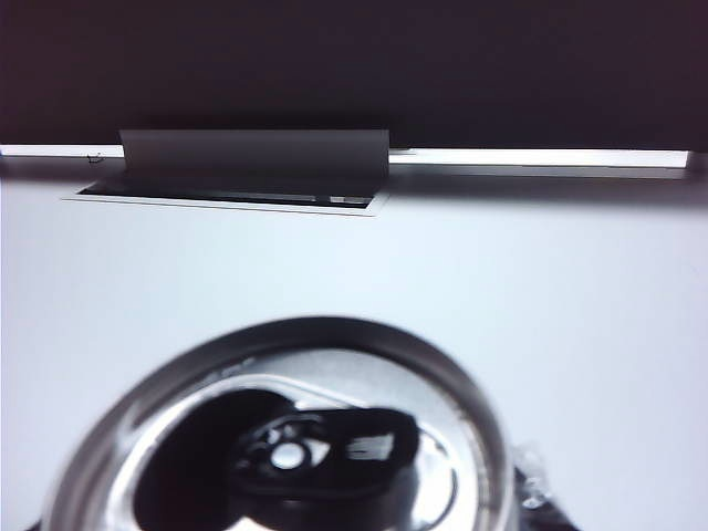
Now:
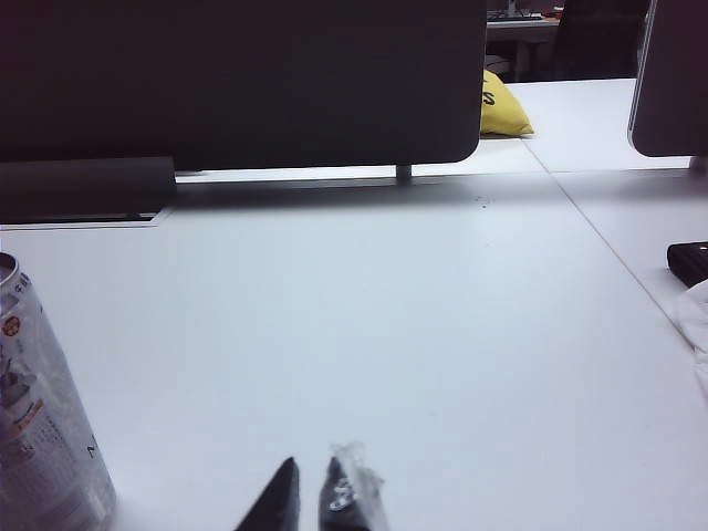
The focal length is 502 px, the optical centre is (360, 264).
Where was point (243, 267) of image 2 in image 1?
[515, 287]
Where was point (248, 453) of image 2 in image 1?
out of view
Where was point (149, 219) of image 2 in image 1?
[362, 206]
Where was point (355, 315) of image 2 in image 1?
out of view
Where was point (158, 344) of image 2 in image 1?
[432, 407]
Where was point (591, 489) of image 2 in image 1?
out of view
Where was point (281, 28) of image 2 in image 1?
out of view
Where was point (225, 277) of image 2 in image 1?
[493, 301]
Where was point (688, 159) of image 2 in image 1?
out of view
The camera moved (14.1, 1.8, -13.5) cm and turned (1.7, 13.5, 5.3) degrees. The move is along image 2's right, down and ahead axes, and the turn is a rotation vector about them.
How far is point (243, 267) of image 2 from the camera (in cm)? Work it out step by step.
Match in image 1: (515, 287)
Lens distortion: small
Without the rotation = (515, 287) rotated by (-1.7, -13.5, -5.3) degrees = (394, 292)
Disparity in x = 394 - 243 = 151 px
Pixels from centre = 394 - 360 = 34 px
Depth = (focal length * move right - pixels from centre * move ahead) / disparity = (502 * 14.1 - 34 * (-13.5)) / 151 = (7078.2 - (-459)) / 151 = 7537.2 / 151 = 49.9 cm
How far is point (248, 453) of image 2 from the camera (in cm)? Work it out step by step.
Match in image 1: out of view, so can't triangulate
Estimated depth ≈ 29.6 cm
